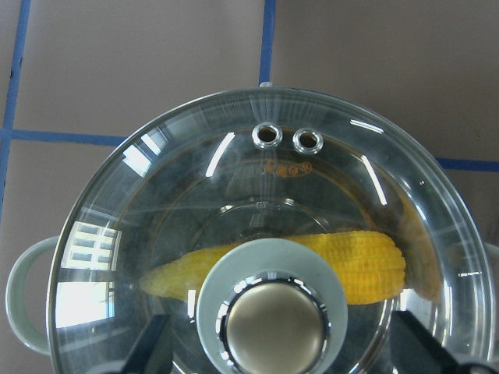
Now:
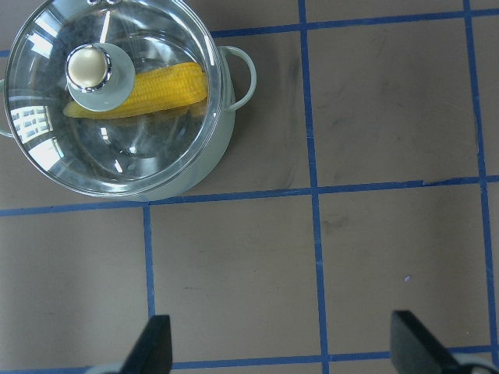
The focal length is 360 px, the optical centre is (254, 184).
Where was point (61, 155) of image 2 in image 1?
out of view
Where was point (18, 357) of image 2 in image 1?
out of view
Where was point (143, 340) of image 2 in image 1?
on the gripper
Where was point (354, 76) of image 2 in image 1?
out of view
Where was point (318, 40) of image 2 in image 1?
out of view
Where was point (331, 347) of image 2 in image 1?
out of view
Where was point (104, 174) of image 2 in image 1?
out of view
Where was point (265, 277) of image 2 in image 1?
out of view
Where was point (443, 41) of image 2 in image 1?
out of view
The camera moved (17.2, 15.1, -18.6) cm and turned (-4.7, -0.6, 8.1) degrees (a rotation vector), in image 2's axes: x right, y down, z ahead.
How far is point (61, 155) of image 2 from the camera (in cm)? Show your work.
Match in image 1: out of view, so can't triangulate
Depth ~ 41.2 cm
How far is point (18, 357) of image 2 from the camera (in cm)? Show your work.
Match in image 1: out of view, so can't triangulate
Depth ~ 52.2 cm
